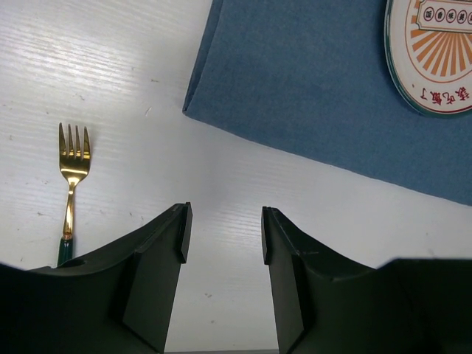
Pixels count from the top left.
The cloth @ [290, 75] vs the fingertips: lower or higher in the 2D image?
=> higher
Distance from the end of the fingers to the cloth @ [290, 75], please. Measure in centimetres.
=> 17.1
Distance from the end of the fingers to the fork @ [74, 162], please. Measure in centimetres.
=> 16.5
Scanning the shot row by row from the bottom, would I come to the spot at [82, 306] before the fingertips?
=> yes
